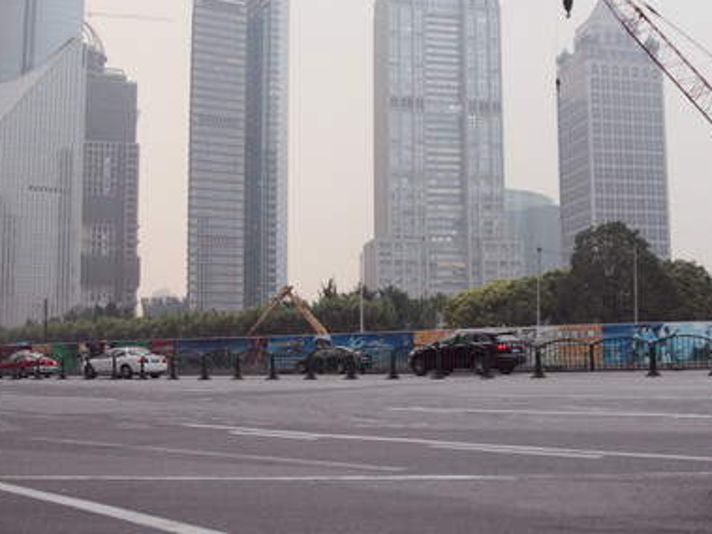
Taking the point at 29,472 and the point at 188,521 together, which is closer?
the point at 188,521

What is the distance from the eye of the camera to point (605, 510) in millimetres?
5904

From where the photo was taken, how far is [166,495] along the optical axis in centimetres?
741

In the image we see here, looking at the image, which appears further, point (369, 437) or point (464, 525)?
point (369, 437)

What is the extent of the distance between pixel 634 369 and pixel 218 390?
13500 mm

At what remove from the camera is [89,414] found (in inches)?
682

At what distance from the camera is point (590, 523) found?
18.2 ft

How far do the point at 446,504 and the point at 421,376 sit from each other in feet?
83.3

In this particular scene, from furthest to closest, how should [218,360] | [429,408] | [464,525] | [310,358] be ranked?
[218,360]
[310,358]
[429,408]
[464,525]

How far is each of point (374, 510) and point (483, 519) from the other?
86 cm

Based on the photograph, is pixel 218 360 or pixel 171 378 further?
pixel 218 360

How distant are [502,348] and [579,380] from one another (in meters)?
5.84

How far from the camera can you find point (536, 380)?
991 inches

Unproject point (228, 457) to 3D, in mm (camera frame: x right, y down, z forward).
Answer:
(-1322, 2031, 9891)

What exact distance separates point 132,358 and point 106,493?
37.3m

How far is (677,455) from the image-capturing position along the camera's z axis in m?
8.31

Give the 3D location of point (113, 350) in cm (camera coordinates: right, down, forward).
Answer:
(-1160, 406, 4600)

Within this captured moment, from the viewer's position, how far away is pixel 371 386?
84.3 ft

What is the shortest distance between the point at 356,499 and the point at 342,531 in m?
1.12

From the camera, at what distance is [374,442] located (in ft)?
35.1

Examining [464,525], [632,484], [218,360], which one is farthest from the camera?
[218,360]

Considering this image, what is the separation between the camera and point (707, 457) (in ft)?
26.6

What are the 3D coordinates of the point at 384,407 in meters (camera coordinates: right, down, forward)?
(0.56, 2.58, 16.66)
